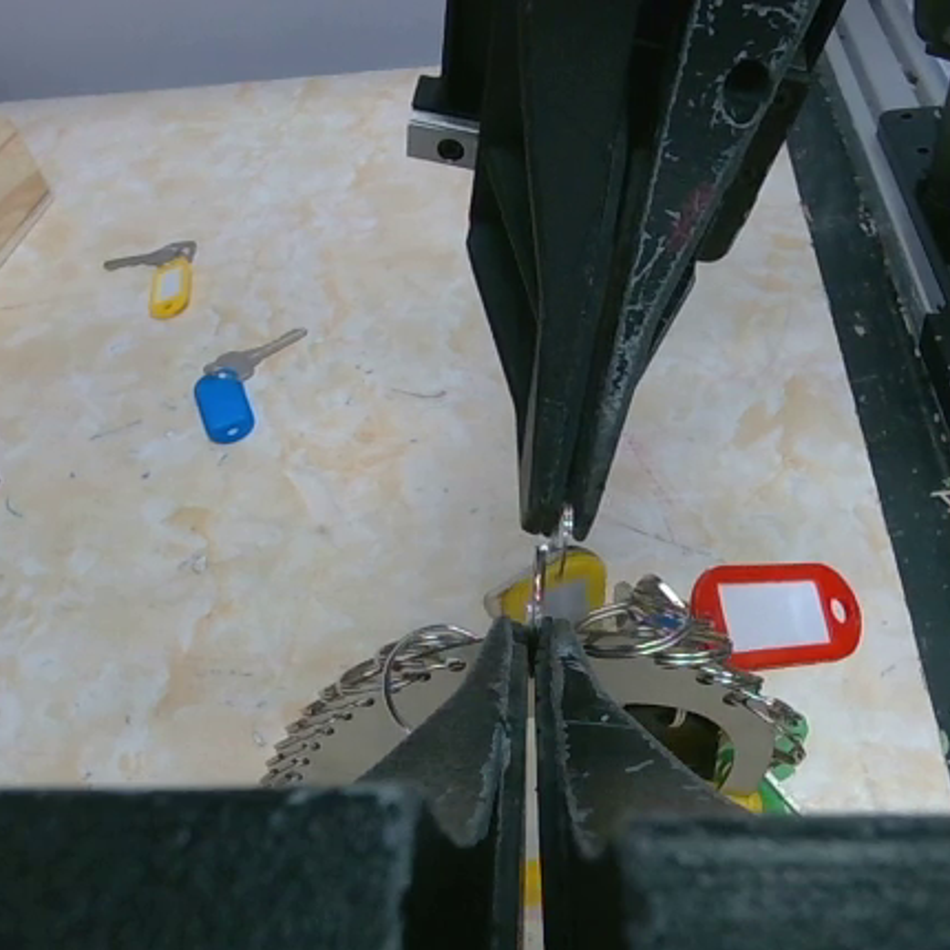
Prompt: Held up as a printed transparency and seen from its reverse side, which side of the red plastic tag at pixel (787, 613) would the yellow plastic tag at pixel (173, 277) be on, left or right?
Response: Right.

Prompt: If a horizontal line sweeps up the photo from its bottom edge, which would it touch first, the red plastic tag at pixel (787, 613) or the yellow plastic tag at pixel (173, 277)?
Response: The red plastic tag.

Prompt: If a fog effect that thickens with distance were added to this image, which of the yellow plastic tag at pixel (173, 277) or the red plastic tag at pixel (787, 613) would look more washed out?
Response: The yellow plastic tag.

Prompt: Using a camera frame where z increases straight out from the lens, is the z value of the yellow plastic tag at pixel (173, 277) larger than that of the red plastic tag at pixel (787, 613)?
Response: Yes.

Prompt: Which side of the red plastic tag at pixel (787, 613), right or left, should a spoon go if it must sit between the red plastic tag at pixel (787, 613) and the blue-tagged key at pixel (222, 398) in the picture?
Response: Left.

